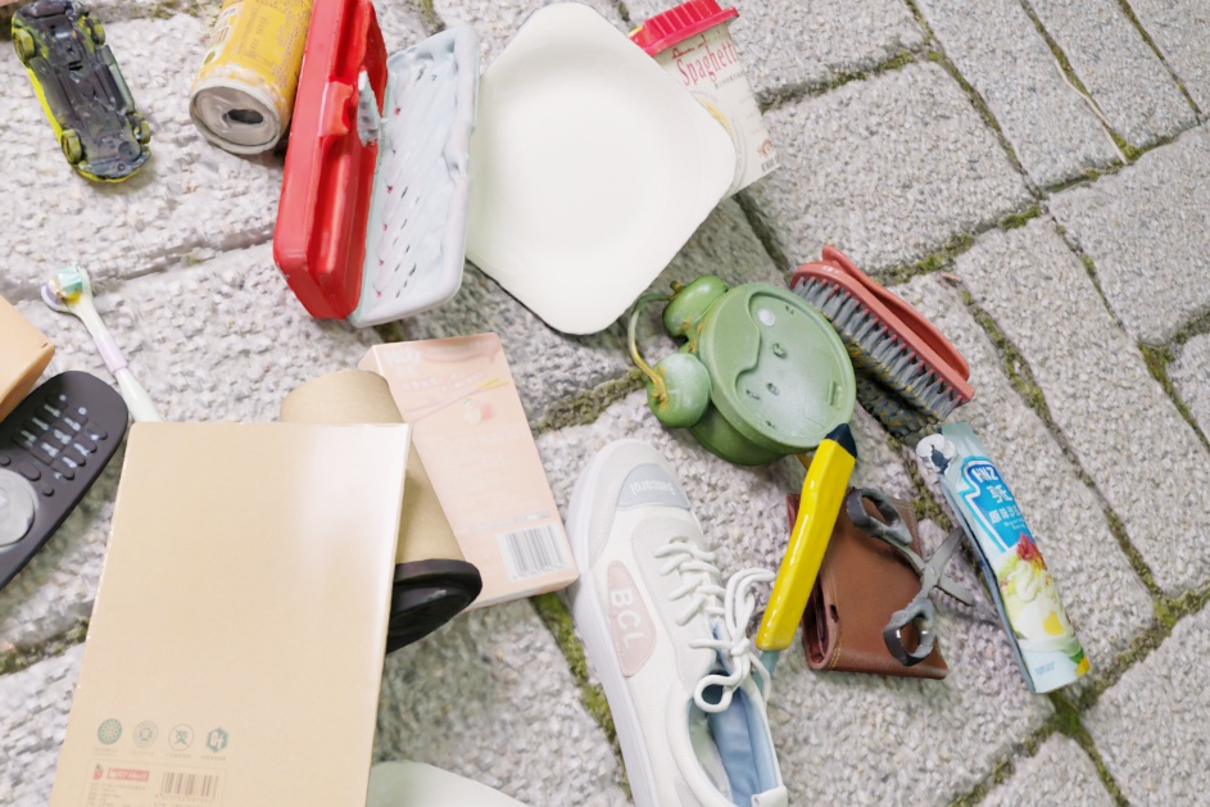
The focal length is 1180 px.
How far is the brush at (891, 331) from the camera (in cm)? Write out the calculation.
Edges: (798, 266), (948, 416)
Real size parallel to the image plane ~ 14.9 cm
Apparent size = sqrt((948 - 798)**2 + (416 - 266)**2) = 212 px
Depth = focal length * real size / apparent size = 1180 * 14.9 / 212 = 82.9 cm
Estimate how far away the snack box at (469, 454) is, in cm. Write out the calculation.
Edges: (423, 340), (513, 600)
Real size parallel to the image plane ~ 15.7 cm
Apparent size = sqrt((513 - 423)**2 + (600 - 340)**2) = 275 px
Depth = focal length * real size / apparent size = 1180 * 15.7 / 275 = 67.4 cm
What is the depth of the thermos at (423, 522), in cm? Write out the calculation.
Edges: (321, 375), (438, 628)
Real size parallel to the image plane ~ 14.3 cm
Apparent size = sqrt((438 - 321)**2 + (628 - 375)**2) = 279 px
Depth = focal length * real size / apparent size = 1180 * 14.3 / 279 = 60.5 cm
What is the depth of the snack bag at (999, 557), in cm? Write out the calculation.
Edges: (942, 425), (1066, 685)
Real size parallel to the image plane ~ 19.8 cm
Apparent size = sqrt((1066 - 942)**2 + (685 - 425)**2) = 288 px
Depth = focal length * real size / apparent size = 1180 * 19.8 / 288 = 81.1 cm
